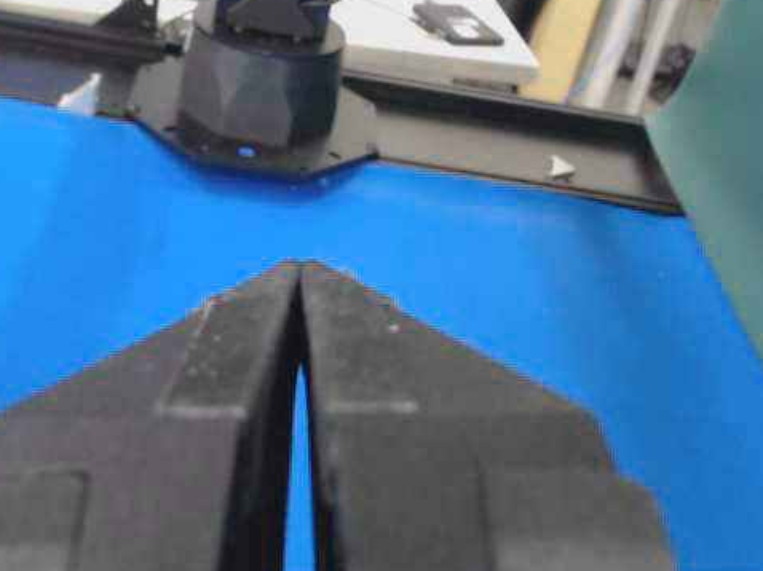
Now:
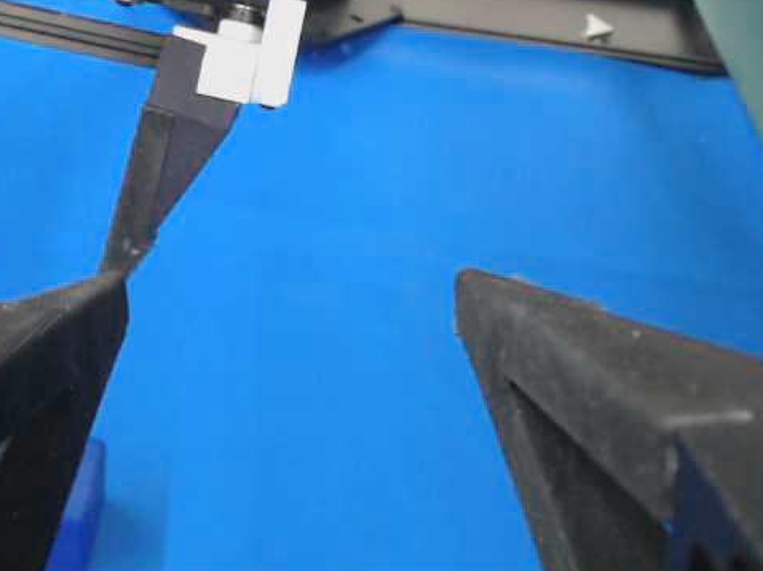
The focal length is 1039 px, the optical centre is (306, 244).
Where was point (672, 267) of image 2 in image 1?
[633, 395]
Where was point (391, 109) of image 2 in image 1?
[366, 240]
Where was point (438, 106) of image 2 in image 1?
[410, 238]
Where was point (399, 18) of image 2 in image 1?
[374, 155]
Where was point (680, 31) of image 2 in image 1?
[640, 172]
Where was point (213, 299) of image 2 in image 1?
hidden
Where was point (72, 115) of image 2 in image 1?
[63, 239]
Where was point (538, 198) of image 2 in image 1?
[505, 327]
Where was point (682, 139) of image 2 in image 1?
[641, 274]
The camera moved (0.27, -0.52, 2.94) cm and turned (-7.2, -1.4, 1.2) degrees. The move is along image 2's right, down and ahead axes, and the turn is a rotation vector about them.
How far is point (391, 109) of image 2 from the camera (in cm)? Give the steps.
Same point in image 1: (366, 240)
Lens distortion: small
With the camera's turn undone = (366, 240) rotated by (7.2, 1.4, -1.2) degrees = (391, 107)
Shift in y = 107 - 109 = -2 px, too small to triangulate
Depth ≈ 68.4 cm
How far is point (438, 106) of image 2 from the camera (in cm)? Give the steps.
Same point in image 1: (410, 238)
Lens distortion: small
With the camera's turn undone = (410, 238) rotated by (7.2, 1.4, -1.2) degrees = (435, 104)
Shift in x = 435 - 438 = -3 px, too small to triangulate
Depth ≈ 69.4 cm
